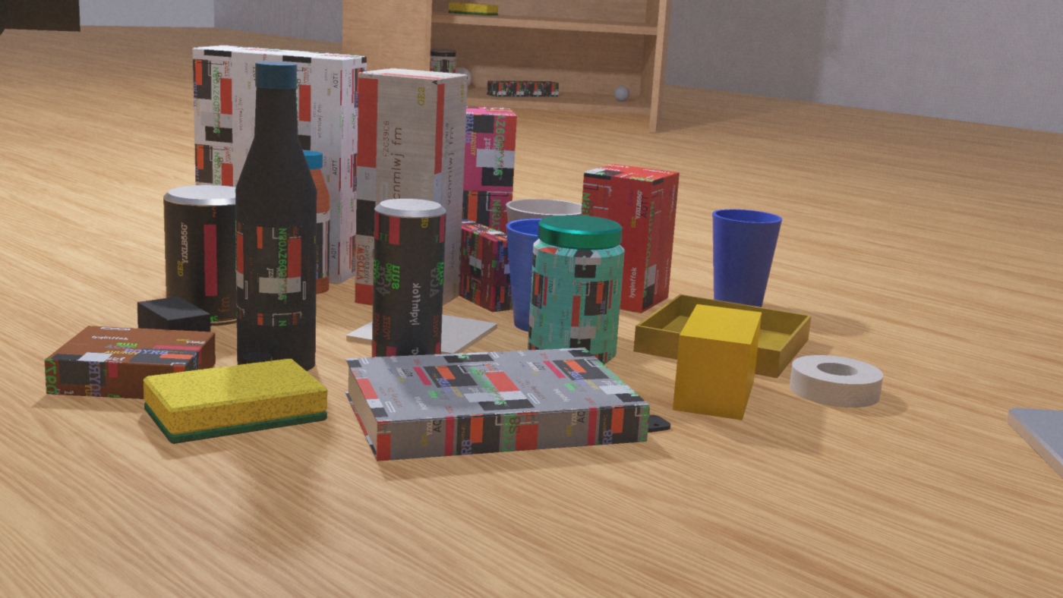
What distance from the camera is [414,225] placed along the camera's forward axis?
2.762 ft

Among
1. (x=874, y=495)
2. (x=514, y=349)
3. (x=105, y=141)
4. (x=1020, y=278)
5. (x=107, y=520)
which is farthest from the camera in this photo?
(x=105, y=141)

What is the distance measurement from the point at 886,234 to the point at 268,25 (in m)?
4.35

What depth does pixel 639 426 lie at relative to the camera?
789 mm

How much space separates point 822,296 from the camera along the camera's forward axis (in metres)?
1.21

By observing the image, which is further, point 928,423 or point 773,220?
point 773,220

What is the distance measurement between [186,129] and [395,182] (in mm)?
1246

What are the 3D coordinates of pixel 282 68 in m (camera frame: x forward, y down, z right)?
(0.835, -0.166, -0.179)

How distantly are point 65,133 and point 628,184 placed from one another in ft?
4.29

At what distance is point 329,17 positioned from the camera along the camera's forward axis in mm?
5059

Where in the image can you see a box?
(641, 225)

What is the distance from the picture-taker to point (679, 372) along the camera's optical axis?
848 millimetres

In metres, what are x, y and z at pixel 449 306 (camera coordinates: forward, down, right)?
(1.094, 0.007, -0.077)

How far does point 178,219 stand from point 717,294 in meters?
0.51

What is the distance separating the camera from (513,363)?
0.86 meters

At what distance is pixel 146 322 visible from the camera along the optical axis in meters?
0.92

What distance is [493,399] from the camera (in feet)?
2.56

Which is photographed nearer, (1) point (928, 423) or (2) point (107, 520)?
(2) point (107, 520)

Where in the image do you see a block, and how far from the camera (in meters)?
(717, 361), 0.838 meters
